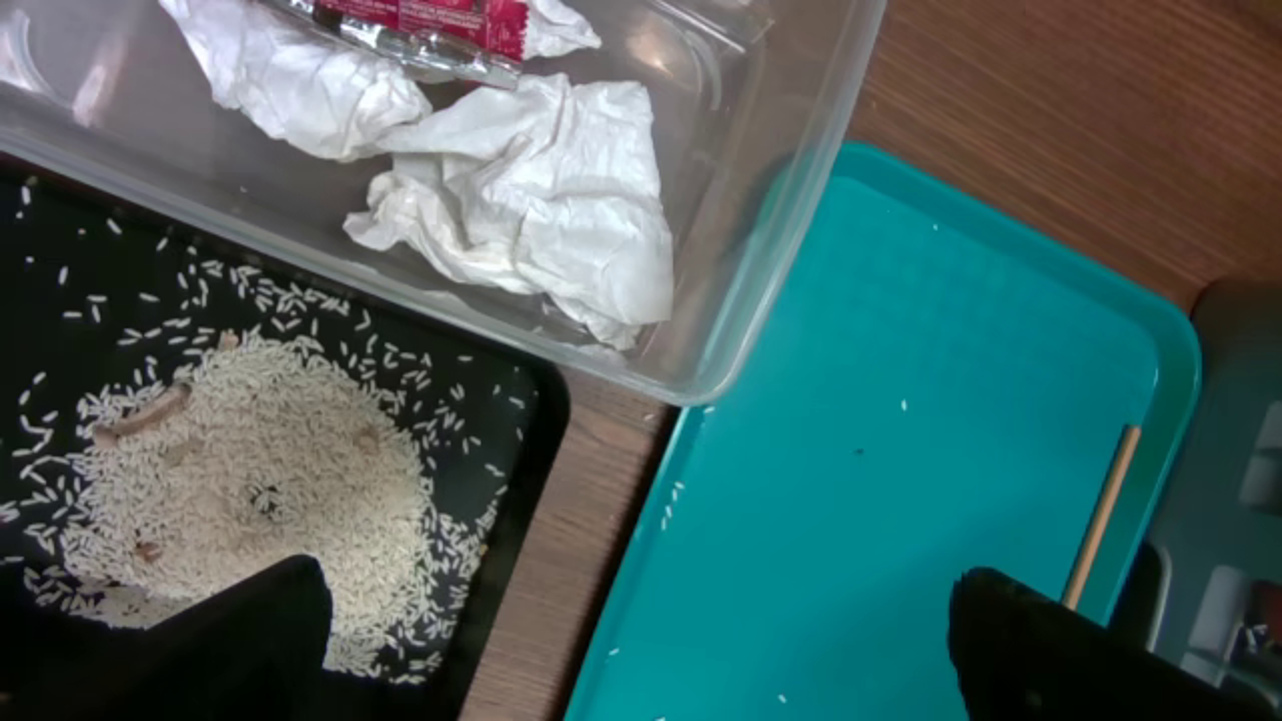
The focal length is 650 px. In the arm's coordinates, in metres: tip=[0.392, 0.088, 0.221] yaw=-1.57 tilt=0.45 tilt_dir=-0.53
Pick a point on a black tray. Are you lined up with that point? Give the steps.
Black tray: at (55, 231)
Where the gripper would land: (528, 398)
Error right in the picture ≈ -0.191 m
Error up in the picture ≈ 0.072 m
Picture right, in the arm's axes = (cos(yaw), sin(yaw)) = (cos(-1.57), sin(-1.57)) = (0.001, -1.000)
Picture up, in the arm's axes = (-sin(yaw), cos(yaw)) = (1.000, 0.001)
Move = error right × picture right + error up × picture up = -0.191 × (0.001, -1.000) + 0.072 × (1.000, 0.001) = (0.072, 0.191) m
Goal = tip + move = (0.392, 0.088) + (0.072, 0.191) = (0.464, 0.279) m
Distance to move = √(0.072² + 0.191²) = 0.204 m
Lined up (within 0.02 m)? 0.204 ≥ 0.02, so no
